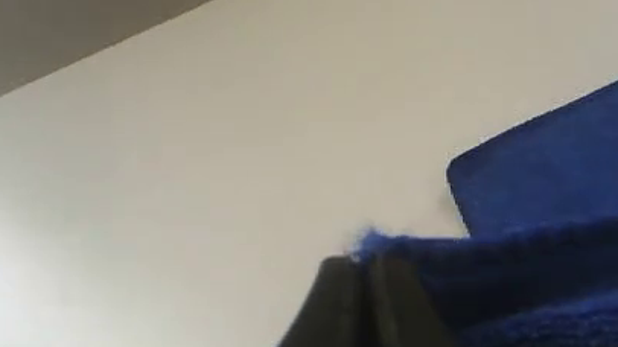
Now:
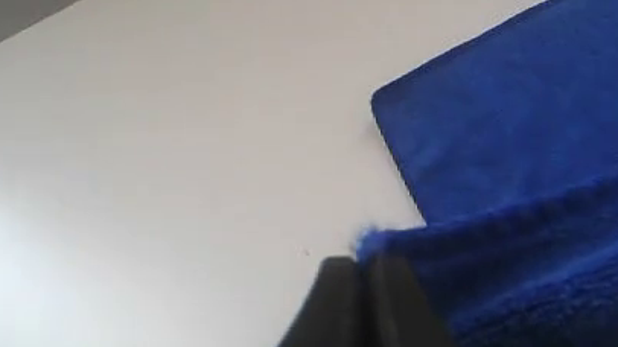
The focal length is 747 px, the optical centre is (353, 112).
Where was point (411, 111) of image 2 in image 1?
[489, 182]
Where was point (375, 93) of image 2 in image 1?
[452, 161]
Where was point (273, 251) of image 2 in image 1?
hidden
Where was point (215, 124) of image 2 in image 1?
[274, 177]
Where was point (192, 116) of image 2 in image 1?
[250, 167]
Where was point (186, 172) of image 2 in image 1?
[243, 228]
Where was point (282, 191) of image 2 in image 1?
hidden
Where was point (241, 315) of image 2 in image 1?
out of view
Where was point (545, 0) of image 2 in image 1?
out of view
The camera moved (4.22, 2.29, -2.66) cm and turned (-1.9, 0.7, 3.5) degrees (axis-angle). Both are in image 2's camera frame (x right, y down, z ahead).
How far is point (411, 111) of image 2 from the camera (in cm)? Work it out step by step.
Same point in image 1: (489, 182)
Lens distortion: small
Without the rotation = (489, 182) rotated by (1.9, -0.7, -3.5) degrees = (483, 149)
Shift in x = 483 - 411 = 72 px
Pixels from centre = 483 - 353 = 130 px
Depth = (focal length × move right - pixels from centre × move ahead) / shift = (747 × 4.22 - 130 × (-2.66)) / 72 = (3152.34 - (-345.8)) / 72 = 3498.14 / 72 = 48.6 cm
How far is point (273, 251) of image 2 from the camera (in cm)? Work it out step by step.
Same point in image 1: hidden, so can't triangulate
Depth ≈ 46.3 cm
